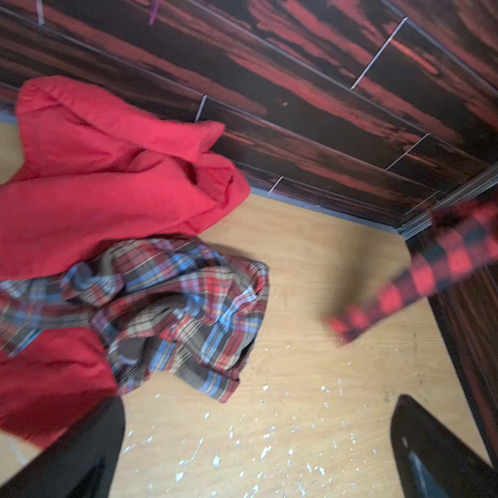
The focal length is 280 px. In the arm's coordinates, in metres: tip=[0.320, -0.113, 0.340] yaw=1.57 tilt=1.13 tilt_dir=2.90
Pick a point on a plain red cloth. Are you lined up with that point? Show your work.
Plain red cloth: pixel (121, 173)
Going straight down, the gripper lands at: (118, 445)
Offset right in the image ≈ -0.080 m
Offset up in the image ≈ 0.277 m
Image right, in the arm's axes = (cos(yaw), sin(yaw)) = (cos(1.57), sin(1.57)) = (0.001, 1.000)
Image up, in the arm's axes = (-sin(yaw), cos(yaw)) = (-1.000, 0.001)
Move = offset right · image right + offset up · image up = -0.080 · (0.001, 1.000) + 0.277 · (-1.000, 0.001) = (-0.277, -0.080) m
Goal = tip + move = (0.320, -0.113) + (-0.277, -0.080) = (0.043, -0.193) m
Length of the move = √((-0.277)² + (-0.080)²) = 0.288 m
Lined up (within 0.02 m)? 0.288 ≥ 0.02, so no
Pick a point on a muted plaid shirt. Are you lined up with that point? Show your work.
Muted plaid shirt: pixel (171, 301)
Going straight down, the gripper lands at: (118, 445)
Offset right in the image ≈ 0.012 m
Offset up in the image ≈ 0.127 m
Image right, in the arm's axes = (cos(yaw), sin(yaw)) = (cos(1.57), sin(1.57)) = (0.001, 1.000)
Image up, in the arm's axes = (-sin(yaw), cos(yaw)) = (-1.000, 0.001)
Move = offset right · image right + offset up · image up = 0.012 · (0.001, 1.000) + 0.127 · (-1.000, 0.001) = (-0.127, 0.012) m
Goal = tip + move = (0.320, -0.113) + (-0.127, 0.012) = (0.193, -0.101) m
Length of the move = √((-0.127)² + 0.012²) = 0.128 m
Lined up (within 0.02 m)? 0.128 ≥ 0.02, so no
